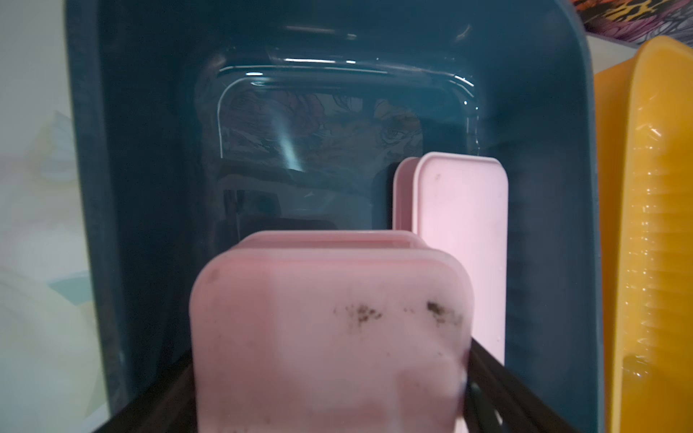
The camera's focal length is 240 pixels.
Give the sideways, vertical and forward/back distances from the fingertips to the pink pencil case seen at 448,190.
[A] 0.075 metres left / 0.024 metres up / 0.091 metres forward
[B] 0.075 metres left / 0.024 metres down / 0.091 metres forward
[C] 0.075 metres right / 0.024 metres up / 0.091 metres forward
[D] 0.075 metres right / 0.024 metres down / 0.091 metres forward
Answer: C
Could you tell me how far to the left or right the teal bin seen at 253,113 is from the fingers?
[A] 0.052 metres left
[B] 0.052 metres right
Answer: A
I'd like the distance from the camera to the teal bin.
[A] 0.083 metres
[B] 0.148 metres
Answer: B
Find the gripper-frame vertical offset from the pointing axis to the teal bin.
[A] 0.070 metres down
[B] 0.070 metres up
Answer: B
